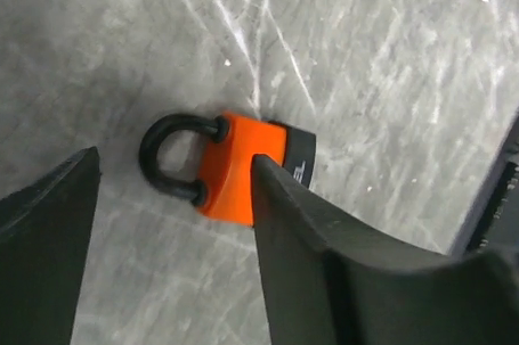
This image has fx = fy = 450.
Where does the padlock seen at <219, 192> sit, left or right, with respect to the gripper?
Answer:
Easy: right.
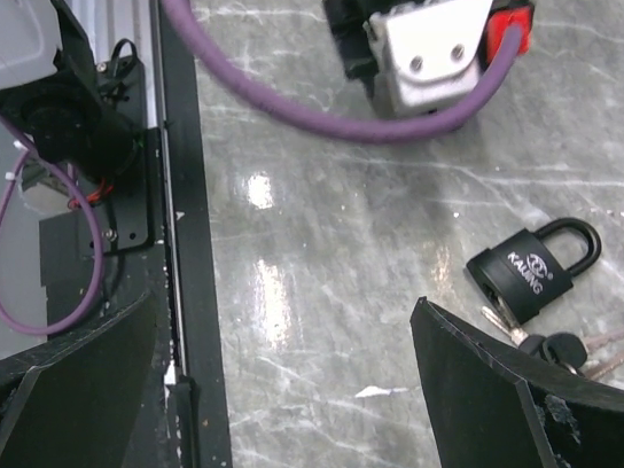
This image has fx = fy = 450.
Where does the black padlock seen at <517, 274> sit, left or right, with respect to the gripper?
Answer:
Easy: right.
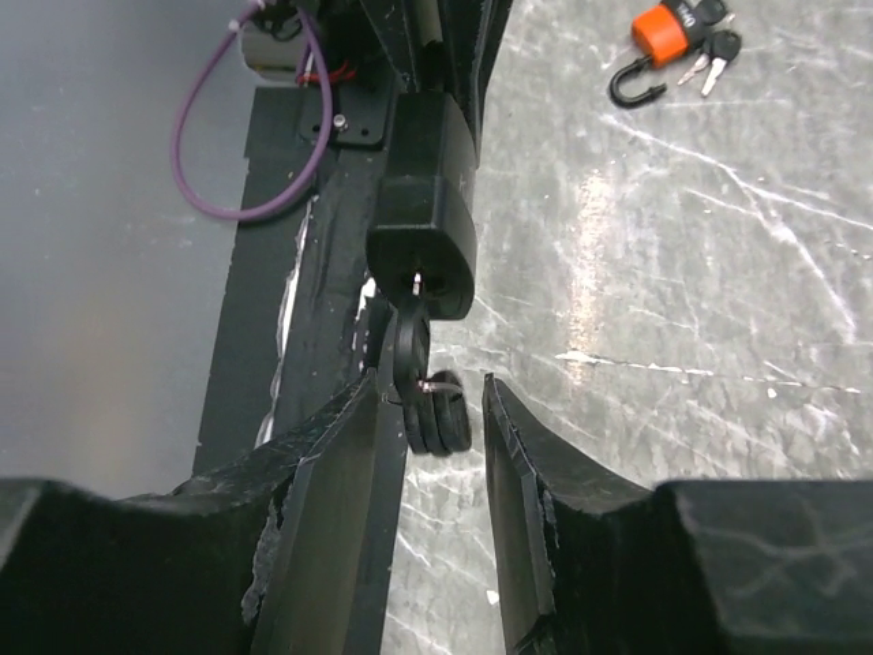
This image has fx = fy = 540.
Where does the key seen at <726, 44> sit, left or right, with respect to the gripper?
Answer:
Easy: right.
